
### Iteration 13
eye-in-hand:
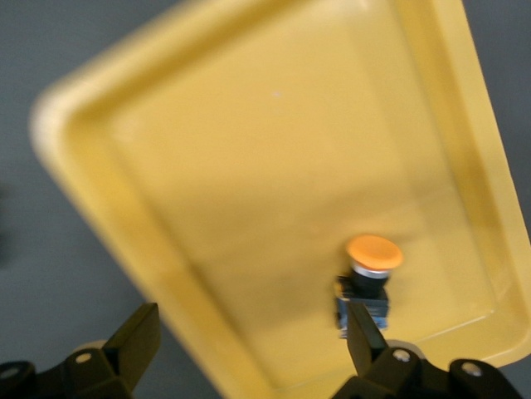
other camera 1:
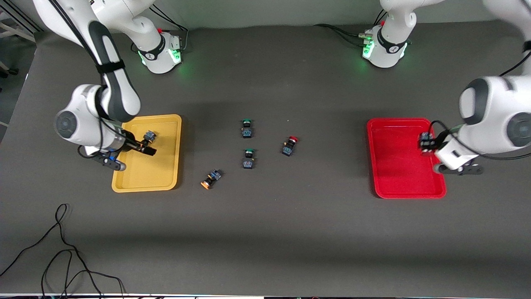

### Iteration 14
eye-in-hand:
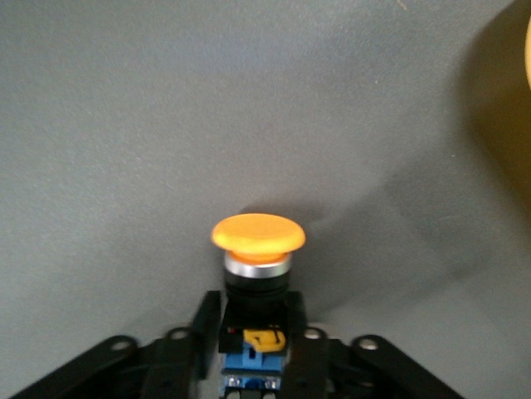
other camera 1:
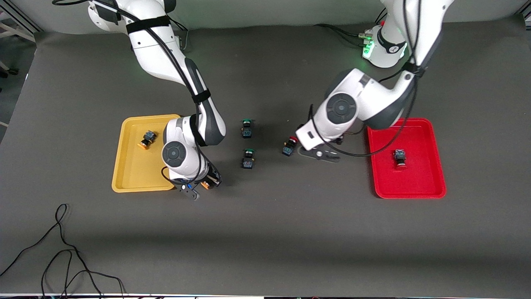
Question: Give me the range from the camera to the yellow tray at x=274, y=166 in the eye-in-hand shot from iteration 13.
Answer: I'd estimate 9.2 inches.

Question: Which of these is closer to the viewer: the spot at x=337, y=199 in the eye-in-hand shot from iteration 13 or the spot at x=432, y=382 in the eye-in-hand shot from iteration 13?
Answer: Looks like the spot at x=432, y=382 in the eye-in-hand shot from iteration 13.

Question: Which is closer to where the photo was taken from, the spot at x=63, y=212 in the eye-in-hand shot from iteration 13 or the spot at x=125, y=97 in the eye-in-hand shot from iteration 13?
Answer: It looks like the spot at x=125, y=97 in the eye-in-hand shot from iteration 13 is nearer.

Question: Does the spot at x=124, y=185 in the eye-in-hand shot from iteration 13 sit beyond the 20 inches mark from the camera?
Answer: no

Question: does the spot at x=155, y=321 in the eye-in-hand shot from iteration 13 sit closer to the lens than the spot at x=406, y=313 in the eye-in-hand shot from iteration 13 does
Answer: yes

